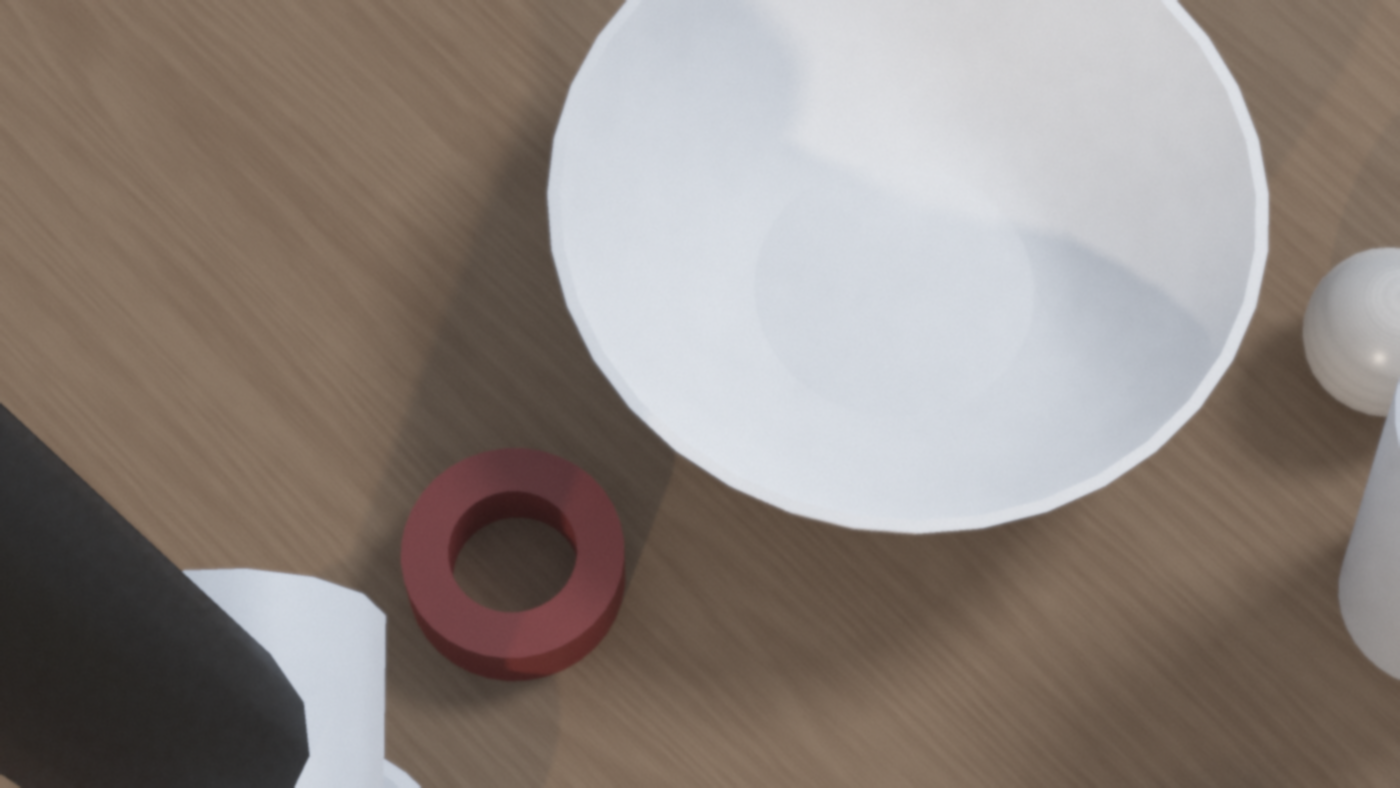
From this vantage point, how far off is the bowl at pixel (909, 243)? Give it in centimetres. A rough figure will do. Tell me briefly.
Estimated at 80 cm.

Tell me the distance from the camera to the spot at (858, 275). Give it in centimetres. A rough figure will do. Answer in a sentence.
The spot at (858, 275) sits about 80 cm away.

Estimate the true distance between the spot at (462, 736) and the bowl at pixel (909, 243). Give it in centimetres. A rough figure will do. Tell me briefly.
Straight line: 18 cm.

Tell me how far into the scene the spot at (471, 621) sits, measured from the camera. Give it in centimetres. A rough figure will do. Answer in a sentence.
The spot at (471, 621) sits about 74 cm away.

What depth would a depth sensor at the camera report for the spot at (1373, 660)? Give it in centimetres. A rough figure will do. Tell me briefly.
76 cm from the camera.

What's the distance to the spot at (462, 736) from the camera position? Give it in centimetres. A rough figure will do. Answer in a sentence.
I'd say 75 cm.

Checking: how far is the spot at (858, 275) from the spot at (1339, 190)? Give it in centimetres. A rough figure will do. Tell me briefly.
Best guess: 13 cm.

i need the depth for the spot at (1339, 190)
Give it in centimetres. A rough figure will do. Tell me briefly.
Estimated at 81 cm.

